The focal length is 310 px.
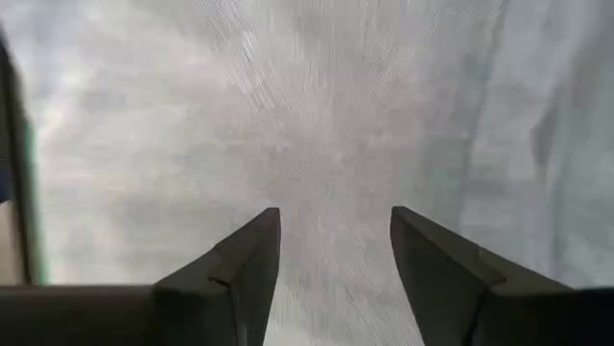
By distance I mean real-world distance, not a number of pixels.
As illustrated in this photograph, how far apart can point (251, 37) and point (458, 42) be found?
0.105m

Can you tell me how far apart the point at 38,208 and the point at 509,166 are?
0.278 m

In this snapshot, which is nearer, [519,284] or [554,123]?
[519,284]

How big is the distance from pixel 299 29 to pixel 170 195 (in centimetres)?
11.9

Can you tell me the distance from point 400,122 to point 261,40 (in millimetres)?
86

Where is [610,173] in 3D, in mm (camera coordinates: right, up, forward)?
(139, 0, 140)

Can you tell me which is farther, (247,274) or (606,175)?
(606,175)

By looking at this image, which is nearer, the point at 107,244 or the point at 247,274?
the point at 247,274

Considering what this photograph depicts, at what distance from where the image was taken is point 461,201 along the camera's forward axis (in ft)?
0.500

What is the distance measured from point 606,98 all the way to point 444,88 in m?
0.070

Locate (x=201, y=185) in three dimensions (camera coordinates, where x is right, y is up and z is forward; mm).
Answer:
(-60, -6, 178)

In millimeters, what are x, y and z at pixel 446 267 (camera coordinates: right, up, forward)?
(33, -22, 72)

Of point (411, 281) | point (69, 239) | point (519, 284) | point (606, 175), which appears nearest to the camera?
point (519, 284)

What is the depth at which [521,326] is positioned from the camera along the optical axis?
0.167ft

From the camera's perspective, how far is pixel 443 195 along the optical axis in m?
0.154

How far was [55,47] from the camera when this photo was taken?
0.625 ft

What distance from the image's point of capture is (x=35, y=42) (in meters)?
0.192

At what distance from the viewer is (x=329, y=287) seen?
0.167 m

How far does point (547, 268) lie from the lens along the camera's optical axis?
0.147m

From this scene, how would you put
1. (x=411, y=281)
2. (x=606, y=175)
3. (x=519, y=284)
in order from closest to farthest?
(x=519, y=284) → (x=411, y=281) → (x=606, y=175)

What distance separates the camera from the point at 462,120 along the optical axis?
15.1cm

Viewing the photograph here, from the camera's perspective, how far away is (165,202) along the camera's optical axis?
0.183 meters

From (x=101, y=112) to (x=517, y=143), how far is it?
0.757ft
